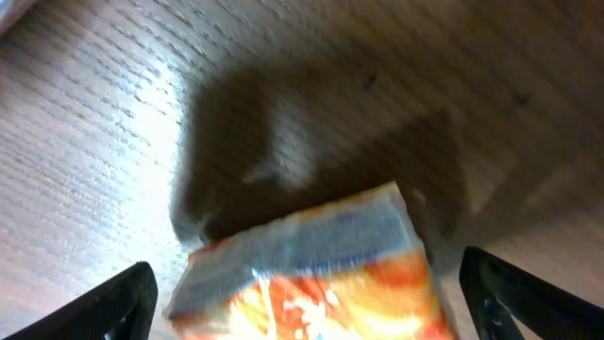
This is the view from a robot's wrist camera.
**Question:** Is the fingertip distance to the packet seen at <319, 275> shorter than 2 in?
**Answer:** yep

